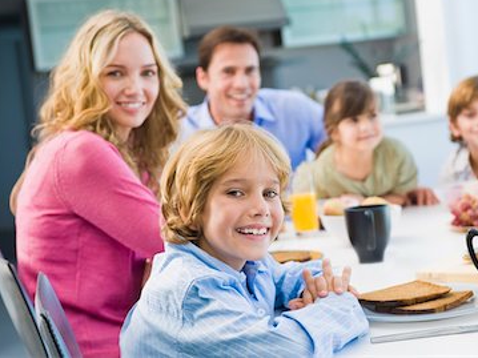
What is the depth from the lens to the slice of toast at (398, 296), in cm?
200.0
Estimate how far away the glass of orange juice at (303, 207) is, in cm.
284.6
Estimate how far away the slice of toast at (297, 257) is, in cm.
242.4
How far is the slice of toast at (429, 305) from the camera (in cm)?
195.5
